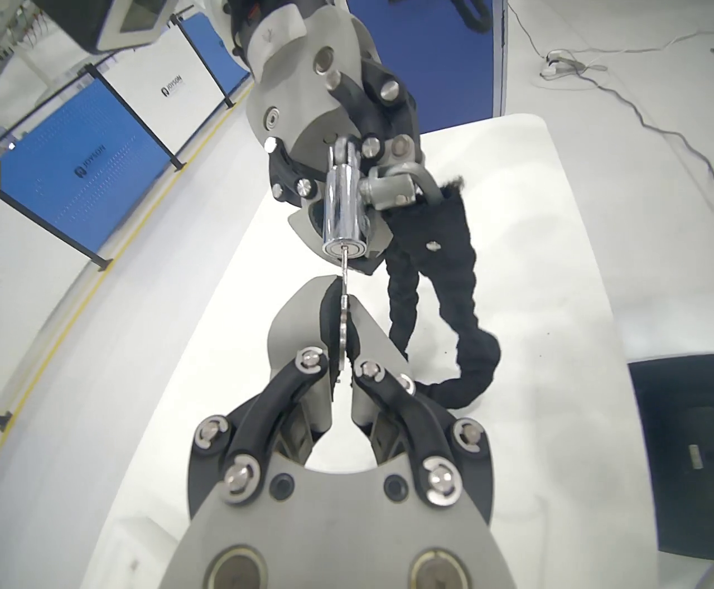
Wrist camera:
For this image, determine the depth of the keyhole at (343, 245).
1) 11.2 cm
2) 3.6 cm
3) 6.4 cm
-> 1)
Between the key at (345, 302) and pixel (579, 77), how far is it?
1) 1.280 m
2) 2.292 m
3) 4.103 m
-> 2)
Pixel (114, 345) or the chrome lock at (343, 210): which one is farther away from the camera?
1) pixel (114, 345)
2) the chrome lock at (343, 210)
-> 1)
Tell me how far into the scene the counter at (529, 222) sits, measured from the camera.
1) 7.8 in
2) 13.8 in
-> 2)
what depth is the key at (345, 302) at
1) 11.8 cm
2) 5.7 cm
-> 1)
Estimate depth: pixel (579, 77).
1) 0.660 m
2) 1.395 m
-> 2)
